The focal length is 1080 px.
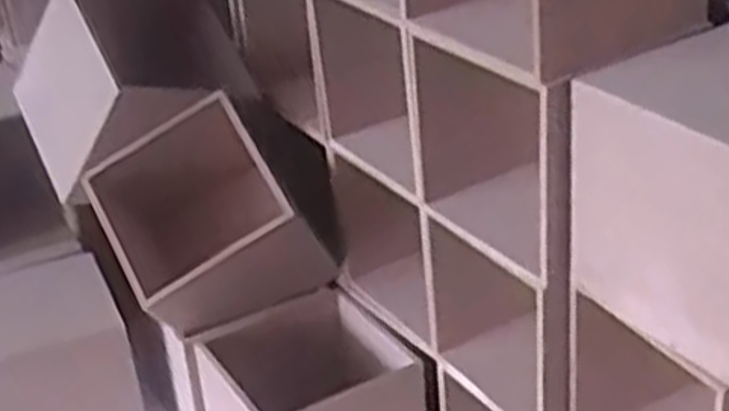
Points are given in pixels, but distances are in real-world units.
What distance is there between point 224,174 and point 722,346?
432 millimetres

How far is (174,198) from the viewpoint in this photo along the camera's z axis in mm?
788

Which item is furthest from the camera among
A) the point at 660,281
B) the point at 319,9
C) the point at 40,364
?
the point at 40,364

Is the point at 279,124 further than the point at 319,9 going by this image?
Yes

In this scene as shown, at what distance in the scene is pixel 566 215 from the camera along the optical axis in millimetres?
516

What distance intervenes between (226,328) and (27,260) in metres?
0.194

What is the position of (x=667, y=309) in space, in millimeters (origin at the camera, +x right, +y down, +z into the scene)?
(135, 46, 472)

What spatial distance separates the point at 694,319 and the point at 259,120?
0.380 m

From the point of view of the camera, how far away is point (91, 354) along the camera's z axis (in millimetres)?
739

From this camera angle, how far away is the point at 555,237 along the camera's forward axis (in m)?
0.522

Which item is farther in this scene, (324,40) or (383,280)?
(383,280)

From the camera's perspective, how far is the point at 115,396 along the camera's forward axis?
2.492 ft

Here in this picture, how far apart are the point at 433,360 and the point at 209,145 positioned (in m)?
0.224

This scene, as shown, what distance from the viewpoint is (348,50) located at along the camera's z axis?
2.254ft

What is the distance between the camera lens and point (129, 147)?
2.402ft

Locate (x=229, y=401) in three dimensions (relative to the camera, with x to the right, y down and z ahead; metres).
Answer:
(-0.094, 0.136, 0.752)

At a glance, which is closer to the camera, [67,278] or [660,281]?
[660,281]

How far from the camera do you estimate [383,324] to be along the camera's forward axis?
765 mm

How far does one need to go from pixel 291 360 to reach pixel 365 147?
164 millimetres

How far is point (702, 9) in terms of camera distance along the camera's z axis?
1.750ft

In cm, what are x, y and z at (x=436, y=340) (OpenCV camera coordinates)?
(4.5, 8.5, 67.4)

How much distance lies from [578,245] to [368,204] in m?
0.232

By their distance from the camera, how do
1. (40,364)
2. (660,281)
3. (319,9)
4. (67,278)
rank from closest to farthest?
(660,281) → (319,9) → (40,364) → (67,278)
